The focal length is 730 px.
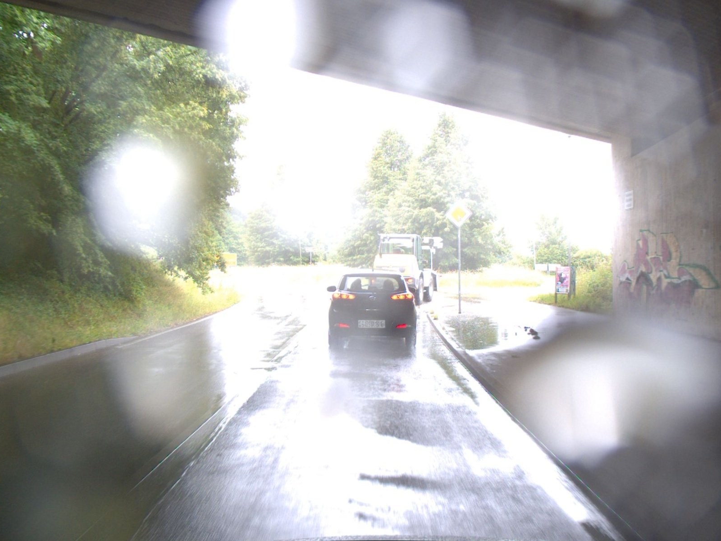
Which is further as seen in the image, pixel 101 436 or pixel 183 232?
pixel 183 232

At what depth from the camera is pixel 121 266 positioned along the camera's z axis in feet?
72.5

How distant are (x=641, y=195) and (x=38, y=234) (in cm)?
1429

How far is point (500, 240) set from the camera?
166 ft

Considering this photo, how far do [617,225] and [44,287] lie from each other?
14.4 meters

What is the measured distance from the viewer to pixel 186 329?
17299 millimetres

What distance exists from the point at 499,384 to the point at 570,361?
217cm

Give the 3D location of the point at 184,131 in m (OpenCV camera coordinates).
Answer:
(-3.87, -2.92, 16.11)

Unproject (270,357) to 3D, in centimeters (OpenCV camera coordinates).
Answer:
(-148, 136, 1201)

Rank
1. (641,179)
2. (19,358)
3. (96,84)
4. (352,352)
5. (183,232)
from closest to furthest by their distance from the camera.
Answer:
1. (19,358)
2. (352,352)
3. (96,84)
4. (641,179)
5. (183,232)

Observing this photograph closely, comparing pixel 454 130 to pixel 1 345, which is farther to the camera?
pixel 454 130

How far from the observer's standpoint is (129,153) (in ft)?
51.1

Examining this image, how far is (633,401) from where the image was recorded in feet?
25.1

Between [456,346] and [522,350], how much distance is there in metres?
1.35

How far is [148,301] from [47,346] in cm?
1062

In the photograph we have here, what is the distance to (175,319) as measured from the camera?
1893 centimetres

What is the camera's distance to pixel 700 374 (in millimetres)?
9105

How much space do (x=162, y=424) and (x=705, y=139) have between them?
11.3 meters

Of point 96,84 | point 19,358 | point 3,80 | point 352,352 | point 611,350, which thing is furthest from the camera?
point 96,84

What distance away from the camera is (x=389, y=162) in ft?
201

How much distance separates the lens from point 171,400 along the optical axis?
8318mm

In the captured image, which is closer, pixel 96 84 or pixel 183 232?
pixel 96 84

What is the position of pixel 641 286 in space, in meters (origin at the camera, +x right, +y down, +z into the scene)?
(6.58, 0.37, 16.89)
